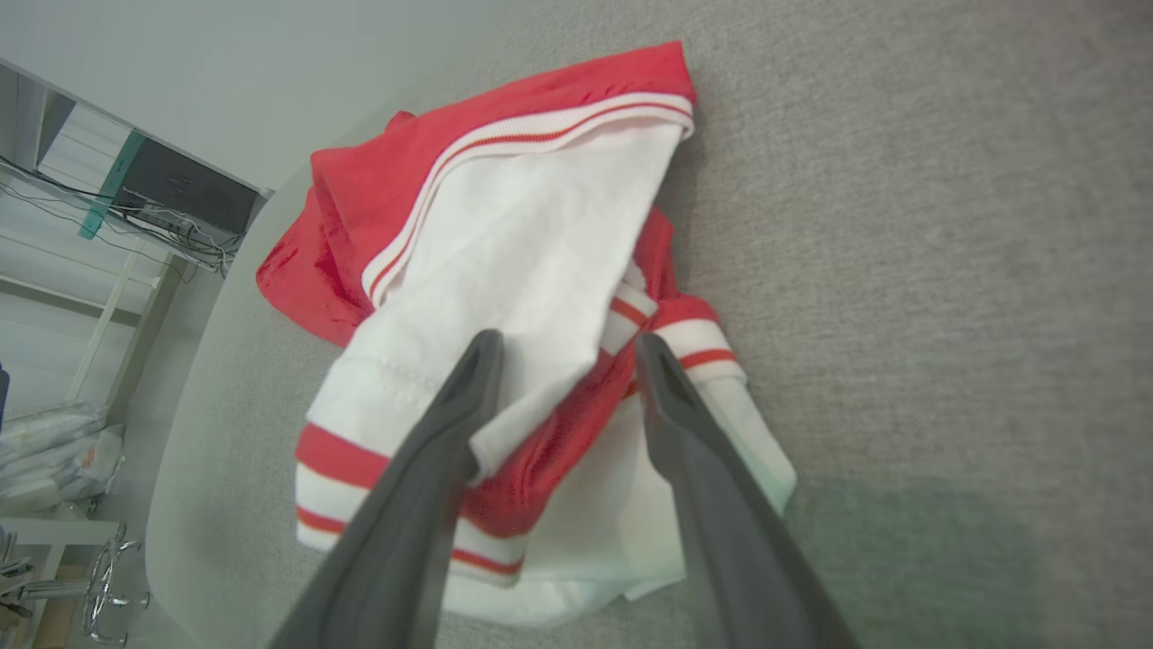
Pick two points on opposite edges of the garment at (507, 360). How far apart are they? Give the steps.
True size ≈ 18.5 cm
Endpoints: (441, 108), (575, 615)
Size in pixels = √((575 − 441)² + (615 − 108)²) = 524 px
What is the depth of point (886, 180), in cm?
12.1
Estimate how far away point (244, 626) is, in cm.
25.6
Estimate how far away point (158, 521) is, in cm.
40.3
